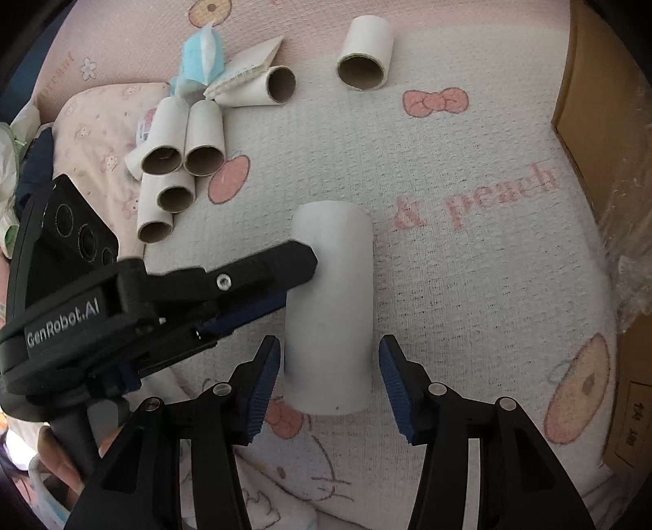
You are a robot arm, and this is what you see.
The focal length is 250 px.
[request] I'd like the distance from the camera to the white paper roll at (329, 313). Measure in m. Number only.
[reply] 0.105
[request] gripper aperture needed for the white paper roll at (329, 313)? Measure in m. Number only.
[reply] 0.040
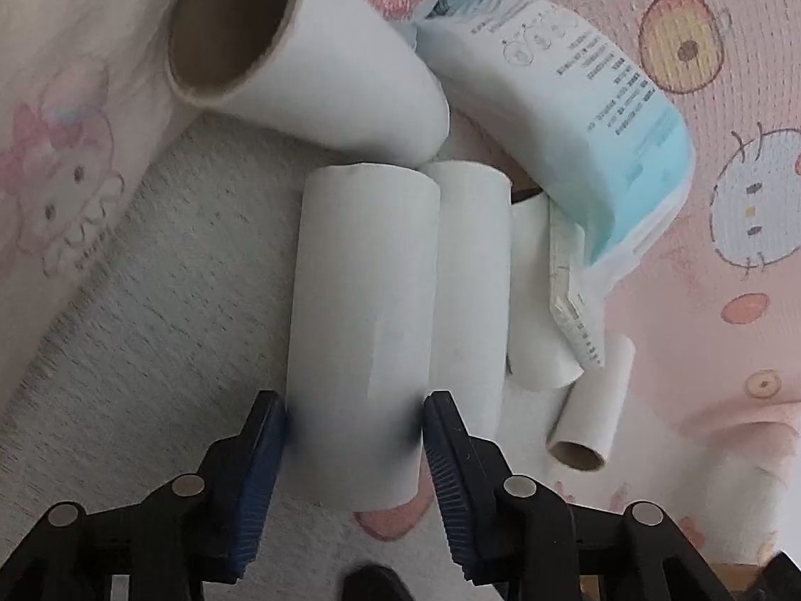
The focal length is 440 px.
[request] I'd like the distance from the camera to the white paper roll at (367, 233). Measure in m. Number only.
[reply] 0.120
